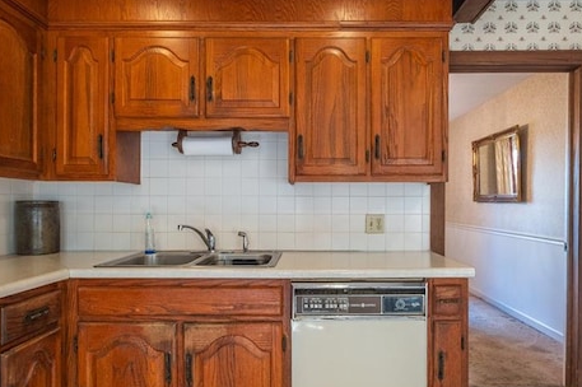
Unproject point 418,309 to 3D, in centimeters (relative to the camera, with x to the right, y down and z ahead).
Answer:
(55, 51, 186)

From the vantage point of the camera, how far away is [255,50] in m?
2.28

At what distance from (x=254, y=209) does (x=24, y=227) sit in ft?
3.86

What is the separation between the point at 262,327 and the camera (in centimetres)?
192

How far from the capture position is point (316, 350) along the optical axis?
1879 millimetres

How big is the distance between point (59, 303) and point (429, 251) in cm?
186

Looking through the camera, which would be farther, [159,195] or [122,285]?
[159,195]

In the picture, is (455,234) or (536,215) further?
(455,234)

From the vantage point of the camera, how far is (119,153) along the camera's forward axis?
7.84 feet

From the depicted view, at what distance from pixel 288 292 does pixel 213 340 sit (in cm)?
39

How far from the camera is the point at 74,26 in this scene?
2.37 m

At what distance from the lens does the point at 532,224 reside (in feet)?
13.1

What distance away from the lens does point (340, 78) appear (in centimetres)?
224

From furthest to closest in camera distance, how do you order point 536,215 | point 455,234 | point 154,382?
1. point 455,234
2. point 536,215
3. point 154,382

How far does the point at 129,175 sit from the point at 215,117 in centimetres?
61

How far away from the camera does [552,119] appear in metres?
3.70

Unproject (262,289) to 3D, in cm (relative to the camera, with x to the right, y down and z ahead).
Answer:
(-12, 42, 193)

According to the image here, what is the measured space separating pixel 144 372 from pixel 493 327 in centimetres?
328

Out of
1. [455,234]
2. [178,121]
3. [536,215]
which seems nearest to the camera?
[178,121]

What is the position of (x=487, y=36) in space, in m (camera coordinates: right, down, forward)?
(1.18, -0.94, 2.64)

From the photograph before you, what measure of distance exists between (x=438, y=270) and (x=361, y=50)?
1.14m

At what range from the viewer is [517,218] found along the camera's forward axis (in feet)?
14.1

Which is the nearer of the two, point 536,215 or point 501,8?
point 501,8
